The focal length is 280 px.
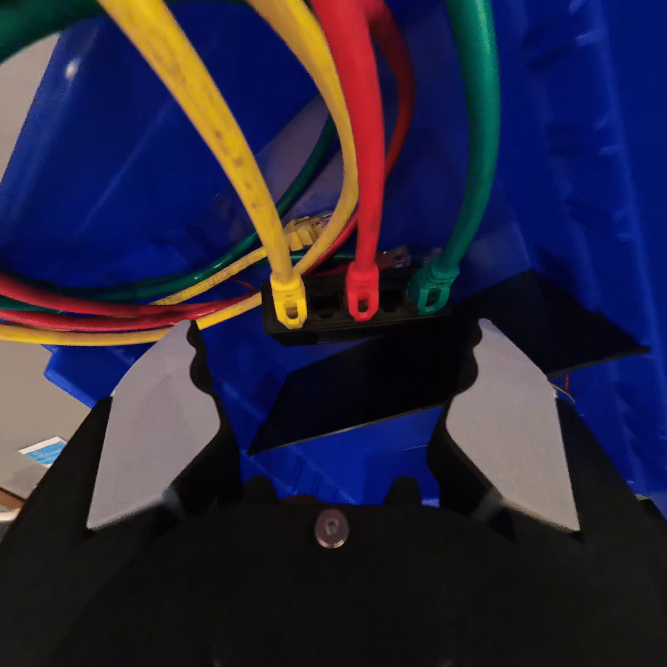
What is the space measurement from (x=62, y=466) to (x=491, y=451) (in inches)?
3.83

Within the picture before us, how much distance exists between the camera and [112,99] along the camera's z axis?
69 millimetres

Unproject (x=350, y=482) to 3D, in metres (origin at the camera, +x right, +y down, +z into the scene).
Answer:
(0.015, 0.136, 0.256)

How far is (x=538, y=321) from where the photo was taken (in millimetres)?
127

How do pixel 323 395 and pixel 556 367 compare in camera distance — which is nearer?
pixel 556 367

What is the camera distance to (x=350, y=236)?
0.16 metres

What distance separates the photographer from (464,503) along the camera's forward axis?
0.07 meters

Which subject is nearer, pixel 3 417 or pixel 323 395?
pixel 323 395

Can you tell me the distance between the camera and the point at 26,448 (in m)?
0.64

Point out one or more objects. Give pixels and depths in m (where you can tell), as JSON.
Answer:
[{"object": "blue bin", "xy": [108, 173], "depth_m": 0.089}, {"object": "green cord", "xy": [431, 290]}, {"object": "loose yellow plug", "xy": [304, 232], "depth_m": 0.146}, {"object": "black switch", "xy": [327, 329], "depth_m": 0.128}, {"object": "red cord", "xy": [360, 292]}, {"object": "yellow cord", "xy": [289, 299]}]

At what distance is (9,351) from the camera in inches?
16.13

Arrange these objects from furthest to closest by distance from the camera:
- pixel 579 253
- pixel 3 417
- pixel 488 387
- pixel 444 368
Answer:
1. pixel 3 417
2. pixel 444 368
3. pixel 579 253
4. pixel 488 387

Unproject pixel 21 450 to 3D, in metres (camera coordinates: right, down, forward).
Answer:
(-0.727, 0.272, 0.651)

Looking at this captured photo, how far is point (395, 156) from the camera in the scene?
0.407 feet

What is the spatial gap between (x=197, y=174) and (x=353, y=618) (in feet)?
0.50

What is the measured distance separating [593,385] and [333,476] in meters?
0.19

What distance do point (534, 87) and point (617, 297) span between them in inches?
2.85

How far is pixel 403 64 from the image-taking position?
0.09 meters
